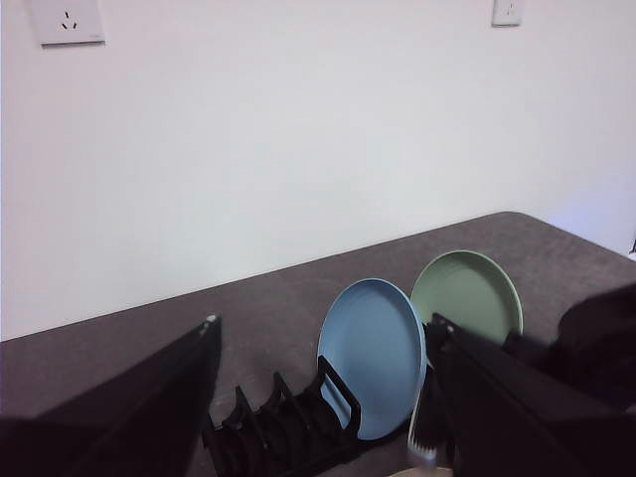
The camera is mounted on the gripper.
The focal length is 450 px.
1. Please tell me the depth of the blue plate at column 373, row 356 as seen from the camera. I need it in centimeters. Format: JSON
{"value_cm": 61}
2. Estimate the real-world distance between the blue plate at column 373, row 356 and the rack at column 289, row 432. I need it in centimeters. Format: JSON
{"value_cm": 14}
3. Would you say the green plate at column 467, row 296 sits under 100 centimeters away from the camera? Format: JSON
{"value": true}
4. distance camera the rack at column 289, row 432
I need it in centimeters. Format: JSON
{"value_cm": 57}
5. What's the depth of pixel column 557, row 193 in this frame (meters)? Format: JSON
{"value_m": 1.24}
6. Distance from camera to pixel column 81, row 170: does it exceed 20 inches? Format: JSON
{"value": true}
